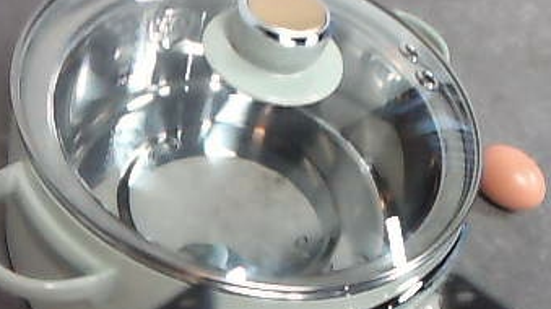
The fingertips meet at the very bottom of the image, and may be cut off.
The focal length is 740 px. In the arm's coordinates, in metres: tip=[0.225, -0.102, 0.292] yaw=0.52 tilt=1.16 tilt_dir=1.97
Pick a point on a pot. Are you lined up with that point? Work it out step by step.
Pot: at (228, 248)
Where the gripper would land if it went straight down: below the image
Gap right in the image ≈ 0.003 m
Gap up in the image ≈ 0.198 m
Image right, in the arm's axes = (cos(yaw), sin(yaw)) = (cos(0.52), sin(0.52)) = (0.868, 0.497)
Image up, in the arm's axes = (-sin(yaw), cos(yaw)) = (-0.497, 0.868)
Move = gap right · image right + gap up · image up = 0.003 · (0.868, 0.497) + 0.198 · (-0.497, 0.868) = (-0.096, 0.173) m
New position = tip + move = (0.225, -0.102) + (-0.096, 0.173) = (0.129, 0.071) m
Length of the move = √((-0.096)² + 0.173²) = 0.198 m
Lined up (within 0.02 m)? 0.198 ≥ 0.02, so no
